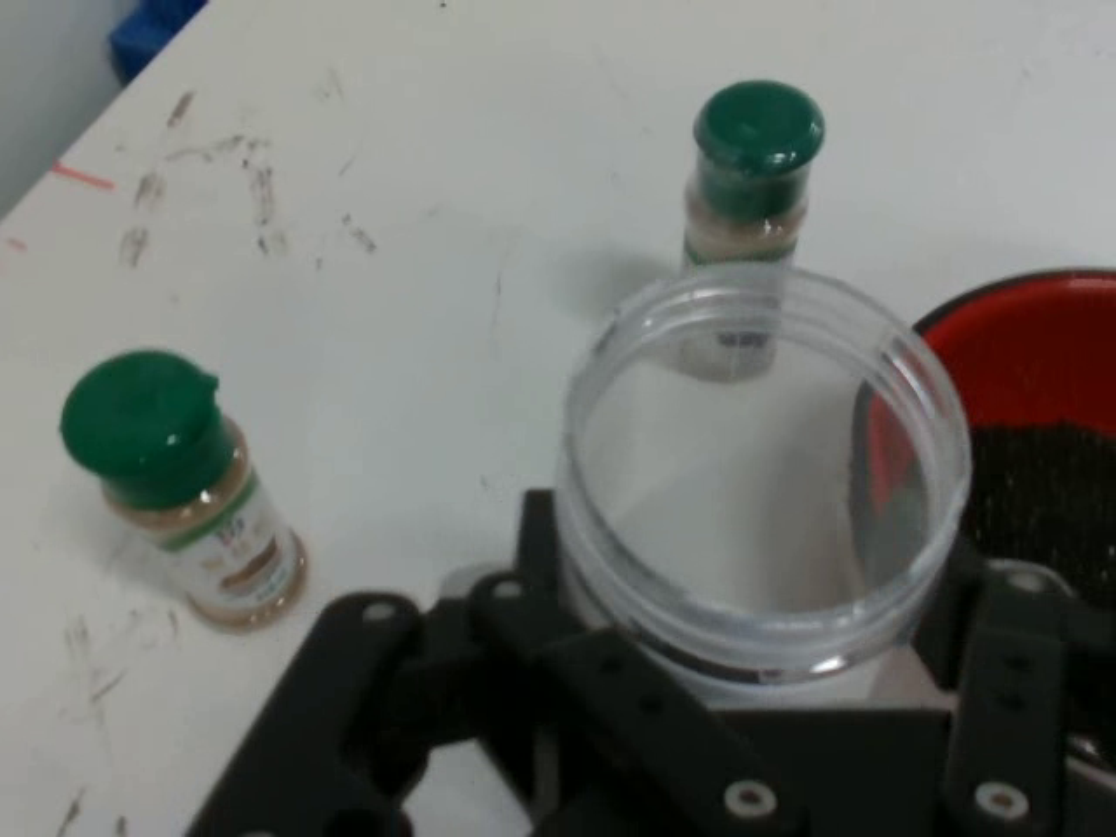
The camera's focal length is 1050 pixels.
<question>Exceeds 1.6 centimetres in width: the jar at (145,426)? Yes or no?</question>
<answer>Yes.</answer>
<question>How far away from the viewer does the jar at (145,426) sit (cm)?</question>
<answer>25.5</answer>
